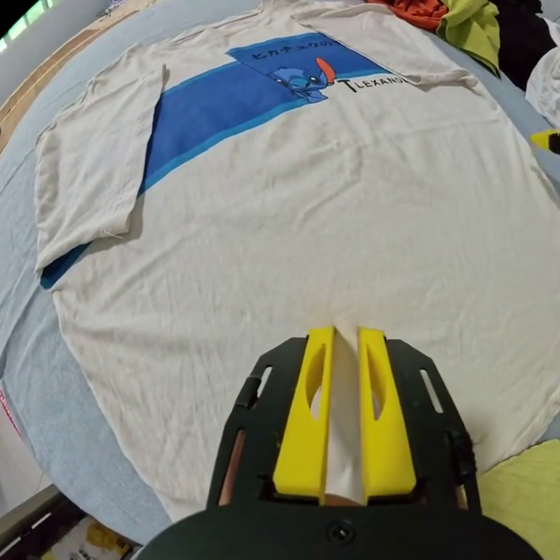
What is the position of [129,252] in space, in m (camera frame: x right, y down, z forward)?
(-0.136, -0.030, 0.211)

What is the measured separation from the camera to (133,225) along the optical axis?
0.218 meters

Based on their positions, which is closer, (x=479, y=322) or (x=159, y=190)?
(x=479, y=322)

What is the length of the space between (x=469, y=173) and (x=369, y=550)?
0.325m

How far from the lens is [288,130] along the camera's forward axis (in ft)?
0.769

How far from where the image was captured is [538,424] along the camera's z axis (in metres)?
0.140

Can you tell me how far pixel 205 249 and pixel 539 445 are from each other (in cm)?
40.4

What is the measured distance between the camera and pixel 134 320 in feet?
0.637

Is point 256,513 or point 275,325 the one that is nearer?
point 256,513

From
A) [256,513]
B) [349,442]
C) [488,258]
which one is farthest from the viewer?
[488,258]

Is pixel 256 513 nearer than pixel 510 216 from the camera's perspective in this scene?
Yes

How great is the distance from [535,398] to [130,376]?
0.398 meters

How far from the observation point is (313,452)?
2.35 inches

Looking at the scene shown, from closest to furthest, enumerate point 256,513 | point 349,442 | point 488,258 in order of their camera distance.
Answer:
point 256,513
point 349,442
point 488,258

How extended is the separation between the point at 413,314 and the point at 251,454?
171mm

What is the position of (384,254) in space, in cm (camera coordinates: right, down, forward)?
(8.5, -2.3, 19.7)

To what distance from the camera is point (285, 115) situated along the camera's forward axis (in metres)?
0.240

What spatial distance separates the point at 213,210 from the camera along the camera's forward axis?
215 millimetres

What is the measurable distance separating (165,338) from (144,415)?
0.218 ft

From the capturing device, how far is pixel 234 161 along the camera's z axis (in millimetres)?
227

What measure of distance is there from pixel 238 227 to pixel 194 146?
0.356ft

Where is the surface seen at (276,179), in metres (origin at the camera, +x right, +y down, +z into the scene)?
(-0.006, -0.089, 0.219)

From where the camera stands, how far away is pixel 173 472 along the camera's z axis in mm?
160
